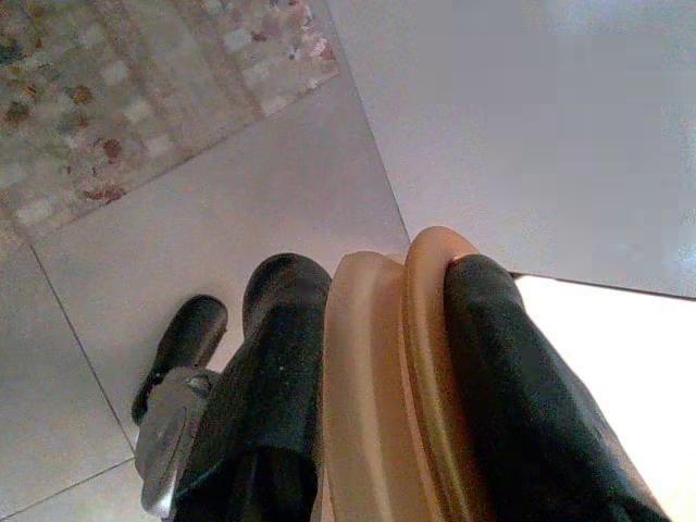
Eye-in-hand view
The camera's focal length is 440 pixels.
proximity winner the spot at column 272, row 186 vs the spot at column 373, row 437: The spot at column 373, row 437.
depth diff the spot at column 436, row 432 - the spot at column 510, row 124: -31cm.
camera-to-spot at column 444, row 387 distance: 7cm.
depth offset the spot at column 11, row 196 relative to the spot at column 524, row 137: 19cm.
